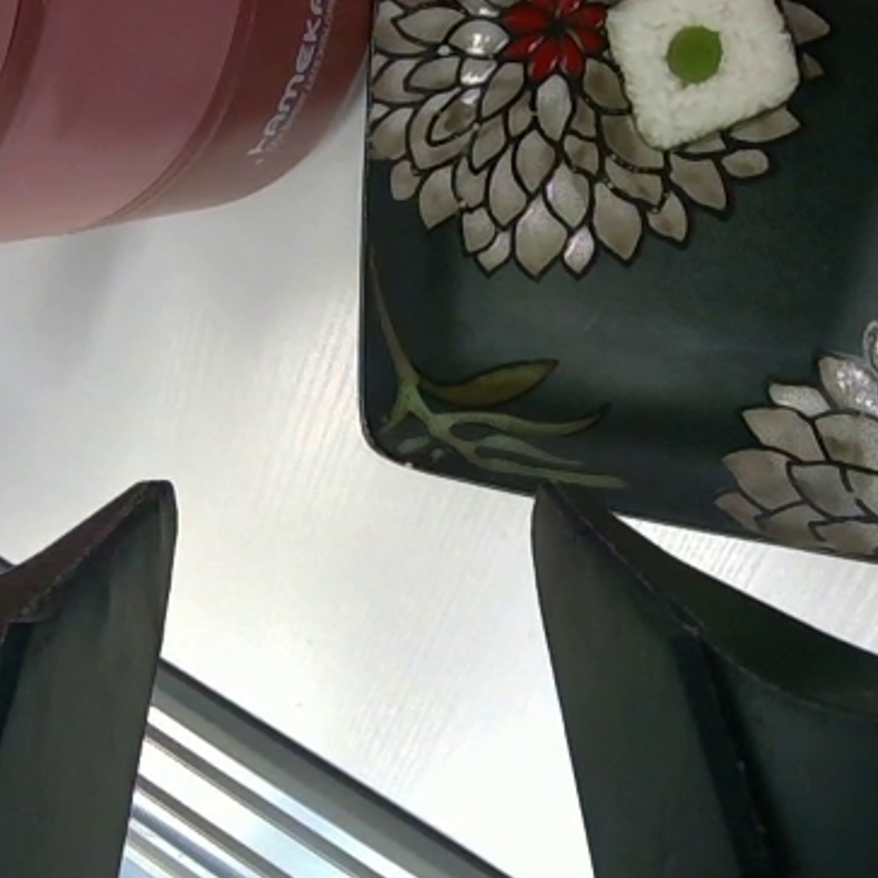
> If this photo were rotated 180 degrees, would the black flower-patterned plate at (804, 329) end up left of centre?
yes
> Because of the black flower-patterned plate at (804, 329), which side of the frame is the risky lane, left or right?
right
